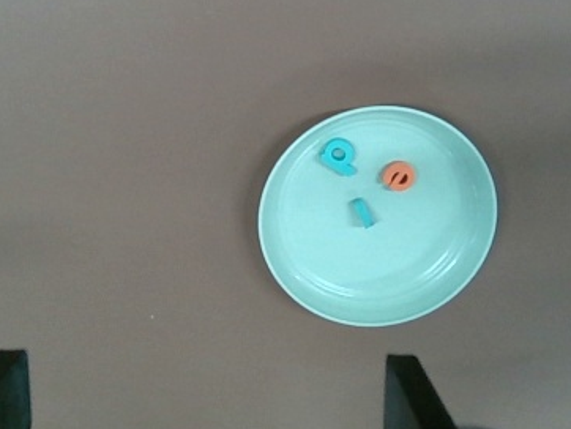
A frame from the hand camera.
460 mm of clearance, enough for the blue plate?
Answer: Yes
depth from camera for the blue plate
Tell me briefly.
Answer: The blue plate sits about 538 mm away.
